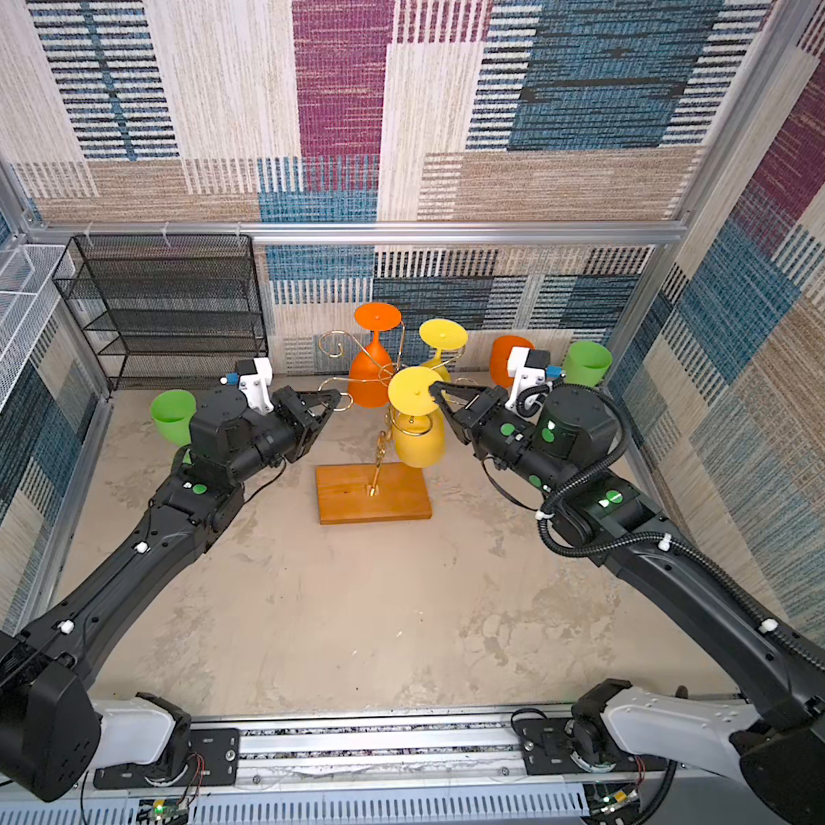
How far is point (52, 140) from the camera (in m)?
0.846
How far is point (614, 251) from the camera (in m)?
1.053
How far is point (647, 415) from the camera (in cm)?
113.2
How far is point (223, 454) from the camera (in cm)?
57.8
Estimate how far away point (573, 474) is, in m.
0.525
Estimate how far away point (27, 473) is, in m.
0.961
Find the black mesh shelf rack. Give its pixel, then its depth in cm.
(150, 304), 111.5 cm
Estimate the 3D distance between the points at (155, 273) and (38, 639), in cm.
80.0
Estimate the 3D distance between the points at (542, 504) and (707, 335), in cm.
65.3
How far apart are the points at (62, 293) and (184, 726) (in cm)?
71.1
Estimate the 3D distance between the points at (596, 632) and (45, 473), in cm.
104.2
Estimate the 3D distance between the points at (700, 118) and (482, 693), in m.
0.992
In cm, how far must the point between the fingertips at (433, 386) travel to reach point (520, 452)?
15.1
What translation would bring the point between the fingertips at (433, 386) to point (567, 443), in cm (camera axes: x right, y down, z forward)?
10.3, 7.2, -17.1
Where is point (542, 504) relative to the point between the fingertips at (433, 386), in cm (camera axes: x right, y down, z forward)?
8.4, 13.6, -15.5
